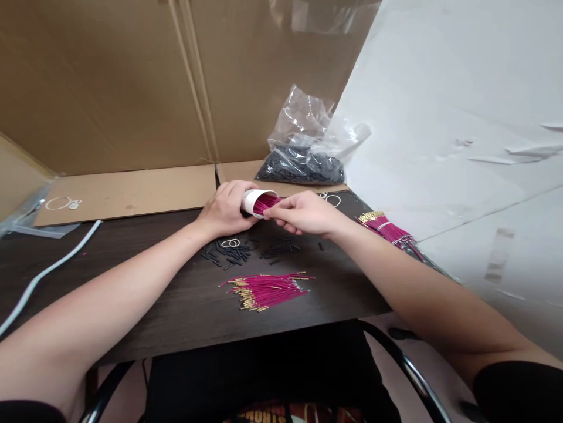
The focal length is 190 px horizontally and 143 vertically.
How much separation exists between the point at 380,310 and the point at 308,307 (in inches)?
4.44

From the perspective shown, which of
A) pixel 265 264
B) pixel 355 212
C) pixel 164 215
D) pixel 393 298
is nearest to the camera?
pixel 393 298

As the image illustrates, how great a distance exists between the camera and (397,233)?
14.99 inches

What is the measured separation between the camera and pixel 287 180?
464mm

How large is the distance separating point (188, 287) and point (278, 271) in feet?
0.503

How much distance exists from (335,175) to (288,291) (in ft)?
1.160

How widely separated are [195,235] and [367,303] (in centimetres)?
30.9

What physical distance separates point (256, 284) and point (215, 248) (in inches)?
4.49

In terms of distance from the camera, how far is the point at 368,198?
18.61 inches

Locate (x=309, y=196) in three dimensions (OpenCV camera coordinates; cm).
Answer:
(4.1, -3.0, 29.6)

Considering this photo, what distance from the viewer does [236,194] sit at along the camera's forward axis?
1.053 ft

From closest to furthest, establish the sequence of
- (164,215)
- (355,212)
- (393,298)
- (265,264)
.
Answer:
1. (393,298)
2. (265,264)
3. (164,215)
4. (355,212)

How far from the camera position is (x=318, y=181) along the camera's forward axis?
476 mm

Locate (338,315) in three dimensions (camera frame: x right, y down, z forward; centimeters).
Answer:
(8.3, 20.5, 28.9)

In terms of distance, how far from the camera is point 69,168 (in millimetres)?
393

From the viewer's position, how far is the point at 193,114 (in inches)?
14.97

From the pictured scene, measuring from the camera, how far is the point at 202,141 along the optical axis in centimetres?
44.3

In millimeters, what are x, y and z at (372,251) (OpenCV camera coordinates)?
(119, 69, 261)

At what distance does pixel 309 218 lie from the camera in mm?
265

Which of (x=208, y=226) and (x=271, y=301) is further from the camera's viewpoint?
(x=208, y=226)

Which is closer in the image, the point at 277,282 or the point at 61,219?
the point at 277,282

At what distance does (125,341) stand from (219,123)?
530 mm

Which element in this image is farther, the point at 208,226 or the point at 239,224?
the point at 239,224
